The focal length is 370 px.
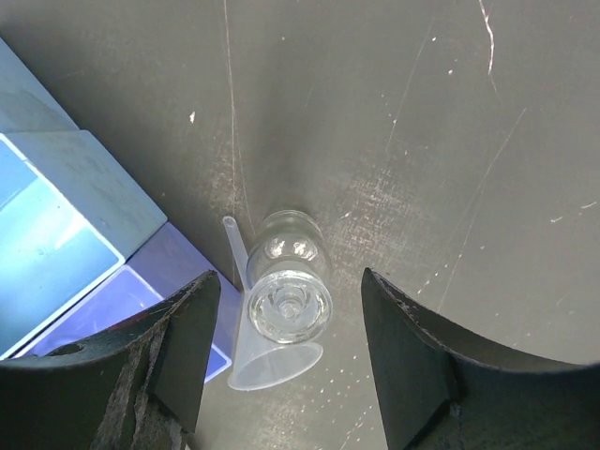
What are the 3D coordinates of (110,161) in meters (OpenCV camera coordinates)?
(-0.111, -0.039, 0.214)

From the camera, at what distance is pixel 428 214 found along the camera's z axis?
0.801 feet

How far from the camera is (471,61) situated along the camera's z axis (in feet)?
0.708

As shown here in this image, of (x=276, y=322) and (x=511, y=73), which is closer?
(x=276, y=322)

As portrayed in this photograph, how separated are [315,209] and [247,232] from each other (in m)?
0.047

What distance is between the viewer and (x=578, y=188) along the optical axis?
243 millimetres

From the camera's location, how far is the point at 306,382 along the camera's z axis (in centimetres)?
28.3

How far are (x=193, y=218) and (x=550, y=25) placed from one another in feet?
0.801

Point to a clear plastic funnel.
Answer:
[274,364]

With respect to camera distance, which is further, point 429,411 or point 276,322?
point 276,322

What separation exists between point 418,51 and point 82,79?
7.73 inches

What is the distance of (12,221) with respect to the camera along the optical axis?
0.230 m

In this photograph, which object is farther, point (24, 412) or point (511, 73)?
point (511, 73)

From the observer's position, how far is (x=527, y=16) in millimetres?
210

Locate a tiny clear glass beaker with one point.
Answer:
[288,302]

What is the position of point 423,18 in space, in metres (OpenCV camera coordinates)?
(0.071, -0.120, 0.208)

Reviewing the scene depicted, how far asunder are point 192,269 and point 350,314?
0.117 meters

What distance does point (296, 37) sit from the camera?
0.208m

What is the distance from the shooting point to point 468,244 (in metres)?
0.252
